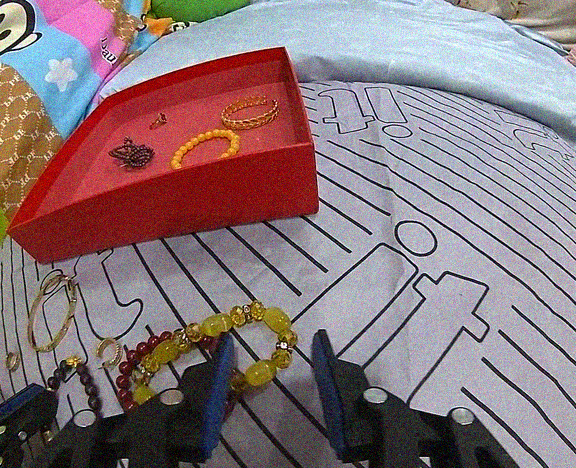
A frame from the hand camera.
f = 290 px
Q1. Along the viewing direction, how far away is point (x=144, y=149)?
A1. 25.2 cm.

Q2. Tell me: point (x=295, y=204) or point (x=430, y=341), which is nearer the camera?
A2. Point (x=430, y=341) is in front.

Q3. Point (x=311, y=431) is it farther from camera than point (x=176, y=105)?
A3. no

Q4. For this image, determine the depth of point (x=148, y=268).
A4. Around 16.9 cm.

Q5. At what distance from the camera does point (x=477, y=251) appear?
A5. That's 14.8 cm.

